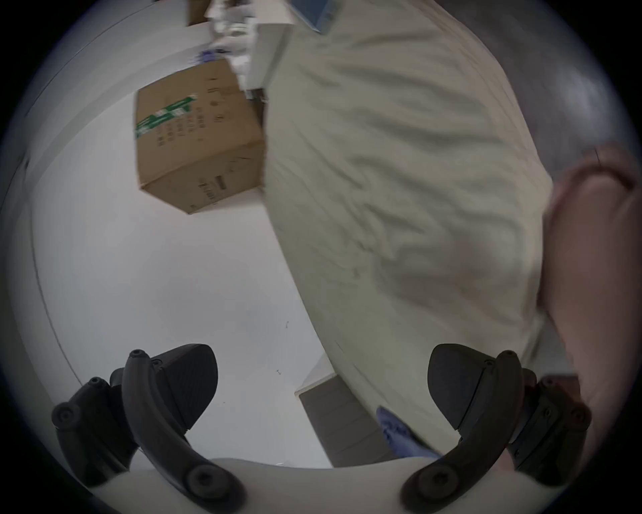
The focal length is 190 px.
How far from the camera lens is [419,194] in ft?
0.591

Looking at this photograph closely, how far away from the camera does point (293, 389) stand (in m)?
1.269

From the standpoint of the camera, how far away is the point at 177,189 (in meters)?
0.594

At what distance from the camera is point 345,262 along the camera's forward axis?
0.409 meters

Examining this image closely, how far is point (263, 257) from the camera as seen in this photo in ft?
3.811

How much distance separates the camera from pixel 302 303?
1264 millimetres

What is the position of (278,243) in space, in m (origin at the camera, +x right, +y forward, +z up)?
(-0.273, 1.189, 0.087)

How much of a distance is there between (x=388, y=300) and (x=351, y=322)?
24.1 centimetres

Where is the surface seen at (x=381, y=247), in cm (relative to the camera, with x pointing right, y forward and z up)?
(9.2, 28.0, 1.5)

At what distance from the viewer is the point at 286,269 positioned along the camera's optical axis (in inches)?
47.95

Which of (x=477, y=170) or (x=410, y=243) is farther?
(x=410, y=243)

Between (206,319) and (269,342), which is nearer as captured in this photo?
(206,319)

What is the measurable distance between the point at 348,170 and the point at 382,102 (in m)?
0.122

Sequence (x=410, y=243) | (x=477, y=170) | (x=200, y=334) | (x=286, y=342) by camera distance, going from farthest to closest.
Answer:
(x=286, y=342) > (x=200, y=334) > (x=410, y=243) > (x=477, y=170)

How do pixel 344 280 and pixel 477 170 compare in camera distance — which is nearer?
pixel 477 170

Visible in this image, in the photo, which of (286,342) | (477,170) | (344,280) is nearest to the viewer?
(477,170)

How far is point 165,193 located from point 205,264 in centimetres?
55.8

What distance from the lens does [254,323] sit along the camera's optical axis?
115.5 cm

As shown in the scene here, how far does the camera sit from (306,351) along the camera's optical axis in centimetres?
129.3

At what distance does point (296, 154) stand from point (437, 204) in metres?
0.352

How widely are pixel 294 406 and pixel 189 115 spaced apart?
6.470ft

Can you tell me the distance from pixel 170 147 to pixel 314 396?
1648 millimetres

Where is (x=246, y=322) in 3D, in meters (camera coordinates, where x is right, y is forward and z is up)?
(-0.483, 1.137, -0.422)
